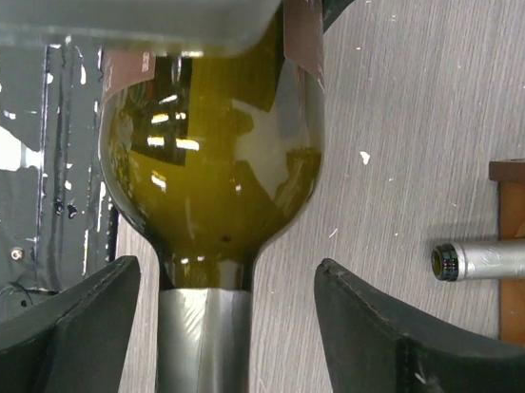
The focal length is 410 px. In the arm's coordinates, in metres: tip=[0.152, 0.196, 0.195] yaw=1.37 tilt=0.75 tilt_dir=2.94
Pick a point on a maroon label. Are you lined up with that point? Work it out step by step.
Maroon label: pixel (128, 67)
Where the gripper would land if it went straight down: (223, 265)
Gap right in the picture ≈ -0.025 m
Gap up in the picture ≈ 0.063 m
Picture right, in the arm's axes = (cos(yaw), sin(yaw)) = (cos(1.37), sin(1.37)) = (0.199, 0.980)
Picture up, in the arm's axes = (-sin(yaw), cos(yaw)) = (-0.980, 0.199)
Move = gap right × picture right + gap up × picture up = -0.025 × (0.199, 0.980) + 0.063 × (-0.980, 0.199) = (-0.067, -0.012) m
Target = tip + move = (0.152, 0.196) + (-0.067, -0.012) = (0.085, 0.184) m
Distance to move = √((-0.067)² + (-0.012)²) = 0.068 m
Lined up (within 0.02 m)? 0.068 ≥ 0.02, so no
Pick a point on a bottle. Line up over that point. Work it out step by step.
Bottle: pixel (212, 127)
Where the gripper would land if it went straight down: (223, 265)
Gap right in the picture ≈ -0.002 m
Gap up in the picture ≈ 0.045 m
Picture right, in the arm's axes = (cos(yaw), sin(yaw)) = (cos(1.37), sin(1.37)) = (0.199, 0.980)
Picture up, in the arm's axes = (-sin(yaw), cos(yaw)) = (-0.980, 0.199)
Move = gap right × picture right + gap up × picture up = -0.002 × (0.199, 0.980) + 0.045 × (-0.980, 0.199) = (-0.044, 0.007) m
Target = tip + move = (0.152, 0.196) + (-0.044, 0.007) = (0.108, 0.203) m
Distance to move = √((-0.044)² + 0.007²) = 0.045 m
Already lined up (within 0.02 m)? 0.045 ≥ 0.02, so no
